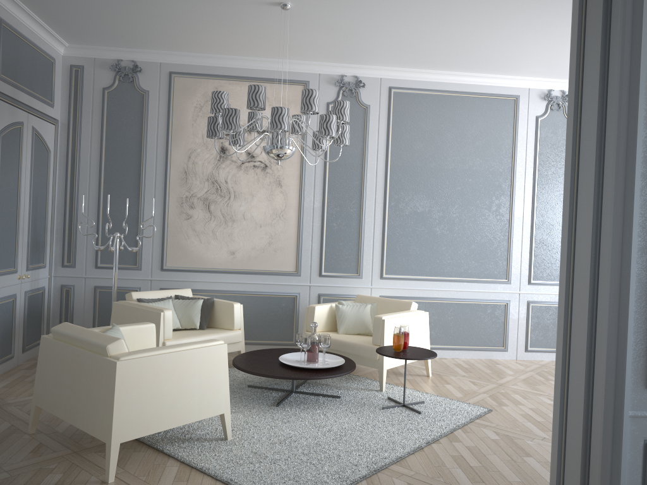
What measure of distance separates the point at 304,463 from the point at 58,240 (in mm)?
3425

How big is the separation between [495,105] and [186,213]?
3.14 metres

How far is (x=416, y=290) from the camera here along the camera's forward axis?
539 centimetres

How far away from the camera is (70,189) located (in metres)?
5.10

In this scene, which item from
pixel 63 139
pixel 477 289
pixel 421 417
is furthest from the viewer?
pixel 477 289

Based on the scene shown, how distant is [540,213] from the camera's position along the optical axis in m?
5.49

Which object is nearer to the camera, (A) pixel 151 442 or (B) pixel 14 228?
(A) pixel 151 442

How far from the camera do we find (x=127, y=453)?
2866 mm

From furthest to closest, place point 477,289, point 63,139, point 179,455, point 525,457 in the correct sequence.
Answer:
point 477,289 → point 63,139 → point 525,457 → point 179,455

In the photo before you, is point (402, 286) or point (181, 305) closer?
point (181, 305)

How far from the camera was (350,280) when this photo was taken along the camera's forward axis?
533 cm

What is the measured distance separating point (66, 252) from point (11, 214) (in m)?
0.91

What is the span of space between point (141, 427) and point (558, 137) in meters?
4.65

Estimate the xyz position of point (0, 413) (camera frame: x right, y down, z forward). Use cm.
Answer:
(-194, 109, 337)

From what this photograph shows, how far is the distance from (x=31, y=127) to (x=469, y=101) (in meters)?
3.90

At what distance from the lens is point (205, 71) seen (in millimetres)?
5194

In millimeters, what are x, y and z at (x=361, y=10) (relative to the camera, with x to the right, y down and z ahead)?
(269, -1565, 3942)

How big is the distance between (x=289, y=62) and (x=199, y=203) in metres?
1.55

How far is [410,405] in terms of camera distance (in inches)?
151

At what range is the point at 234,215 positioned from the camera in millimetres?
5229

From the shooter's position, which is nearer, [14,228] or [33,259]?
[14,228]

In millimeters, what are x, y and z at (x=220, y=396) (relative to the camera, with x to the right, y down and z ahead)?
(-560, 886, 3035)

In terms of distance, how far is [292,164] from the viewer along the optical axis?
17.3ft
